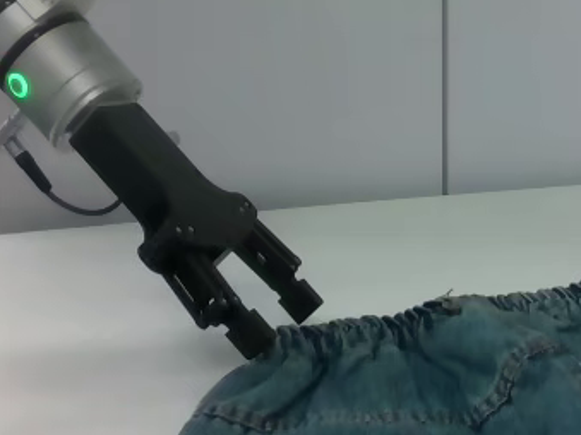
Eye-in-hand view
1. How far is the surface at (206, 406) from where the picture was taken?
48.4 cm
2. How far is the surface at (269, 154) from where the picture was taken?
80.7 cm
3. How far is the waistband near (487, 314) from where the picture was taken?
52.6 cm
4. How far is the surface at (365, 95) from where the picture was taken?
80.1 cm
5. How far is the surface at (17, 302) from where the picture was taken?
66.2 cm
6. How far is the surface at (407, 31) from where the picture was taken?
78.8 cm
